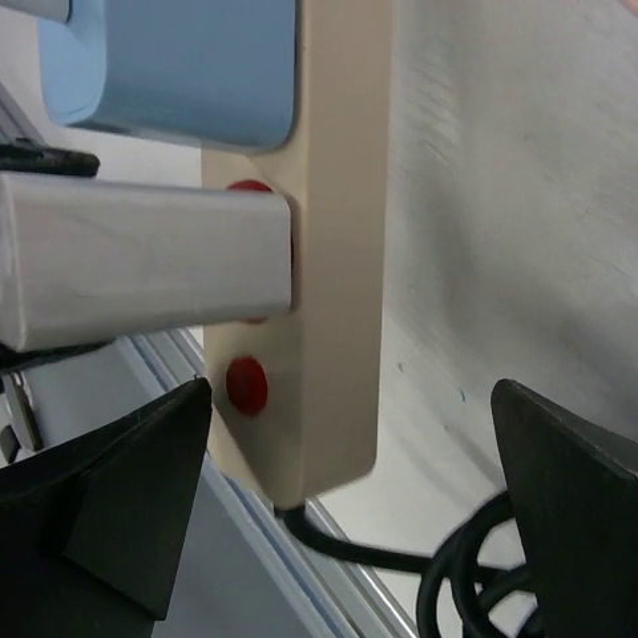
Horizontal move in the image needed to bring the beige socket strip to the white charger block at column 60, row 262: left.
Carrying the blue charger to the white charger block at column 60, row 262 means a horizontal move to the left in the frame.
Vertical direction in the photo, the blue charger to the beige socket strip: down.
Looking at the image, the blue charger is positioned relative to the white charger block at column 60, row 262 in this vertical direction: up.
